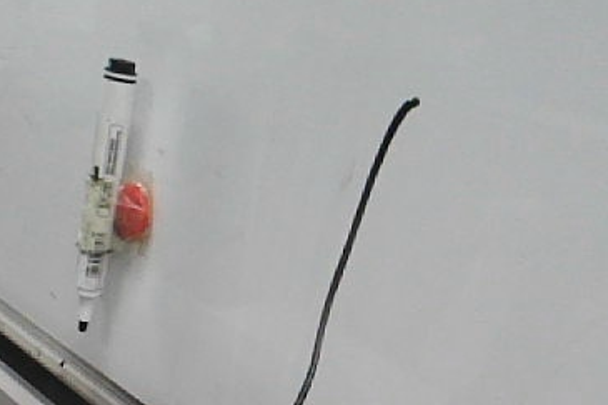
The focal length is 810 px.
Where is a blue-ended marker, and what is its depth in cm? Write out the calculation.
Location: (114, 120)
Opposite edges: (81, 331), (123, 61)
Size in pixels = sqrt((123 - 81)**2 + (331 - 61)**2) = 273 px
Physical size ~ 13.6 cm
Depth = focal length * physical size / size in pixels = 810 * 13.6 / 273 = 40.4 cm
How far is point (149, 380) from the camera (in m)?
0.42
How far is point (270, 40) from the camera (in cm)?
33.0
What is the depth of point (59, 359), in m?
0.47
